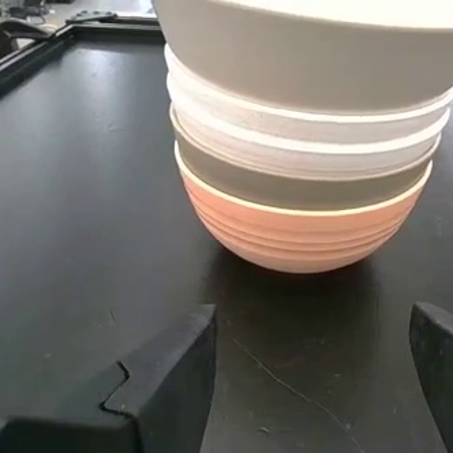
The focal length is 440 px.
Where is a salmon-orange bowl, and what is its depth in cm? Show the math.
Position in the image: (295, 240)
Edge pixels: (195, 210), (404, 220)
Apparent size = √((404 - 195)² + (220 - 210)²) = 209 px
Real size ≈ 11.3 cm
Depth = focal length × real size / apparent size = 440 × 11.3 / 209 = 23.8 cm
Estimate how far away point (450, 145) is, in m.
0.442
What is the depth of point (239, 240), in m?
0.234
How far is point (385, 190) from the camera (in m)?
0.207
